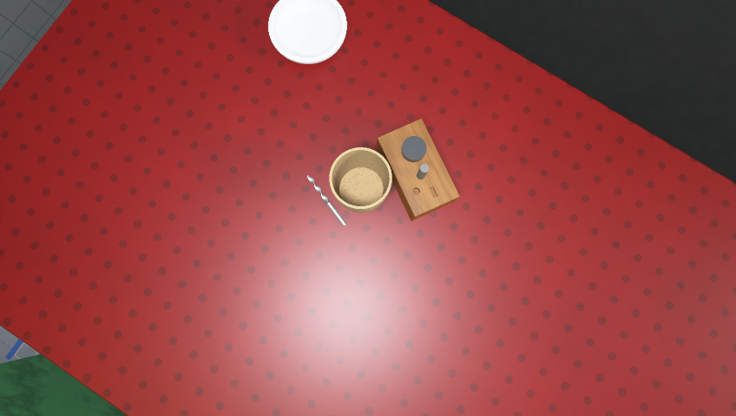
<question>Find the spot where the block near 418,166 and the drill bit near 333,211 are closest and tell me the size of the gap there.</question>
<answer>6 centimeters</answer>
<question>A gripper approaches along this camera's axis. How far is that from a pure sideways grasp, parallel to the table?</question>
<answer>82 deg</answer>
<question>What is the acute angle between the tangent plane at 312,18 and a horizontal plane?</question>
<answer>0 deg</answer>
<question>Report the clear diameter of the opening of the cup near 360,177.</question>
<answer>5 centimeters</answer>
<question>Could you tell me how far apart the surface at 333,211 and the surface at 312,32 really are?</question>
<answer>19 centimeters</answer>
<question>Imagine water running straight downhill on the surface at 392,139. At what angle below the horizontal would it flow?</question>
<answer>0 deg</answer>
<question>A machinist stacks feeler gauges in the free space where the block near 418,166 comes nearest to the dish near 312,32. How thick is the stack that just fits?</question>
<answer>10 centimeters</answer>
